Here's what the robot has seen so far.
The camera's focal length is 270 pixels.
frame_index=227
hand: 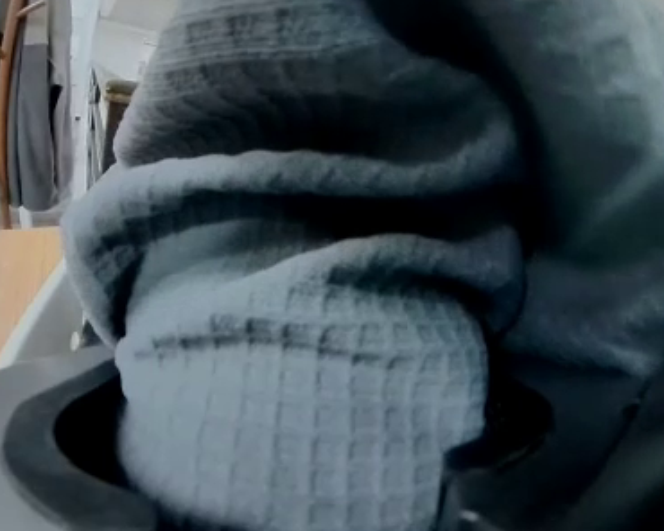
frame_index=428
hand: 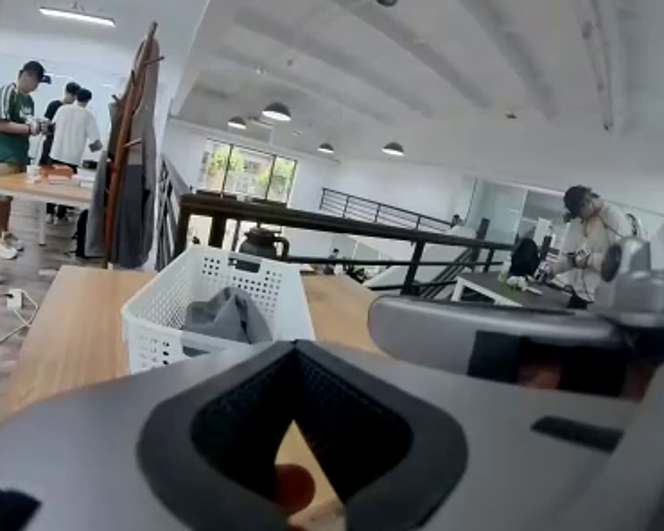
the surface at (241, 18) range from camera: 2.93m
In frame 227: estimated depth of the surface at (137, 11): 2.83m
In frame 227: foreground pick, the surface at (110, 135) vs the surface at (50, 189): the surface at (110, 135)
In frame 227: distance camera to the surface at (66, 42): 0.36m
